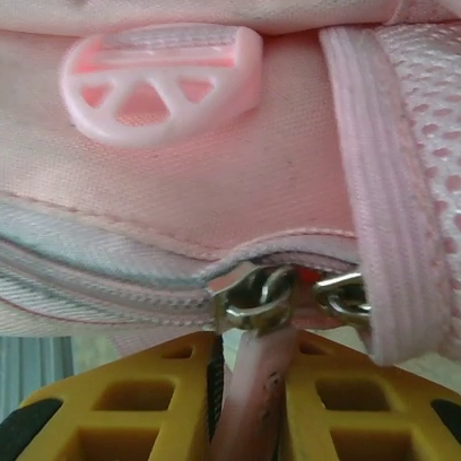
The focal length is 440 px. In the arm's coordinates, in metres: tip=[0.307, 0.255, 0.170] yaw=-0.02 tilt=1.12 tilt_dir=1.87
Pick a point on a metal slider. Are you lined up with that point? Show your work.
Metal slider: at (253, 298)
Going straight down, the gripper lands at: (253, 357)
Offset right in the image ≈ 0.015 m
Offset up in the image ≈ 0.003 m
Image right, in the arm's axes = (cos(yaw), sin(yaw)) = (cos(-0.02), sin(-0.02)) = (1.000, -0.020)
Image up, in the arm's axes = (-sin(yaw), cos(yaw)) = (0.020, 1.000)
Move = offset right * image right + offset up * image up = 0.015 * (1.000, -0.020) + 0.003 * (0.020, 1.000) = (0.015, 0.003) m
New position = tip + move = (0.307, 0.255) + (0.015, 0.003) = (0.322, 0.258) m
Distance to move = sqrt(0.015^2 + 0.003^2) = 0.015 m
Lined up (within 0.02 m)? 0.015 < 0.02, so yes
